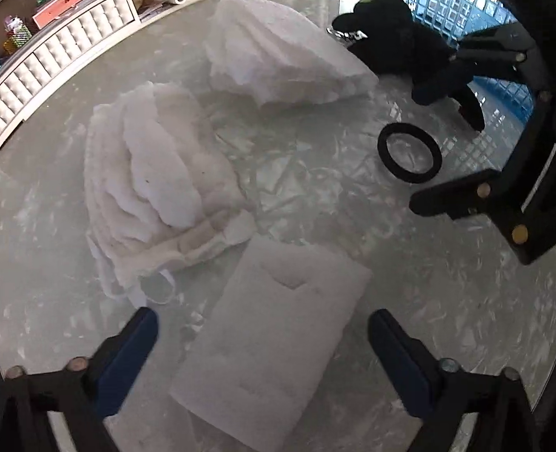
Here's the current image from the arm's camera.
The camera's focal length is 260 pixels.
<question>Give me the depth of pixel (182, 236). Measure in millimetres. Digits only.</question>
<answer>133</answer>
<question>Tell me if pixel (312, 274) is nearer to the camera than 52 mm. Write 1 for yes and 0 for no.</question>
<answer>0</answer>
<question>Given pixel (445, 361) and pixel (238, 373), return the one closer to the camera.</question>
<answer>pixel (445, 361)</answer>
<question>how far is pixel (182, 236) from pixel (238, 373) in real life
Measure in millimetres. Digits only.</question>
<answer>76</answer>
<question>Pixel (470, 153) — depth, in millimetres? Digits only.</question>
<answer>167</answer>
